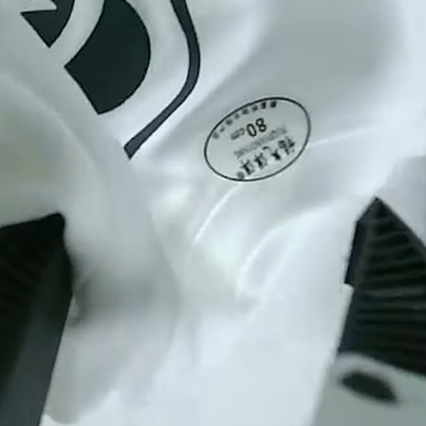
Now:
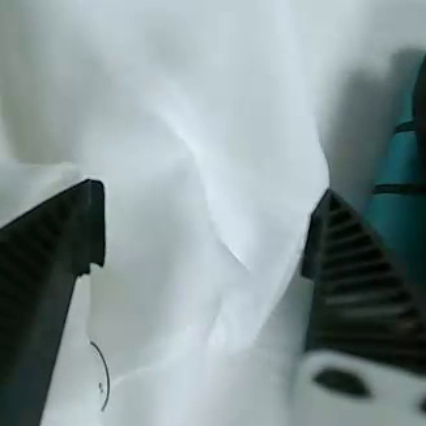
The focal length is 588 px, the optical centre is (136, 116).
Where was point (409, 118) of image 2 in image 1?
out of view
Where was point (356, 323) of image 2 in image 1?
on the gripper
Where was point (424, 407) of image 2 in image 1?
on the gripper
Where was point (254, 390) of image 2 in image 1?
[406, 200]
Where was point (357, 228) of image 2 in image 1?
on the gripper
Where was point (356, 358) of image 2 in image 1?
on the gripper
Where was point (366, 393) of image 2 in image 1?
on the gripper
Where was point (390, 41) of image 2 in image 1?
out of view
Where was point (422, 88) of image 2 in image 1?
out of view
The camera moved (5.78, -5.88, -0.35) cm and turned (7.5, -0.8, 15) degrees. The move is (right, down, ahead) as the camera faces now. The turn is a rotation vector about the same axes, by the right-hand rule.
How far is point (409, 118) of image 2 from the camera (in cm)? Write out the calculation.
Match in image 1: out of view, so can't triangulate
Estimated depth: about 17.7 cm
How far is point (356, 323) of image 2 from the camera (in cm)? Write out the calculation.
Match in image 1: it moves with the camera, so can't triangulate
Estimated depth: about 8.8 cm
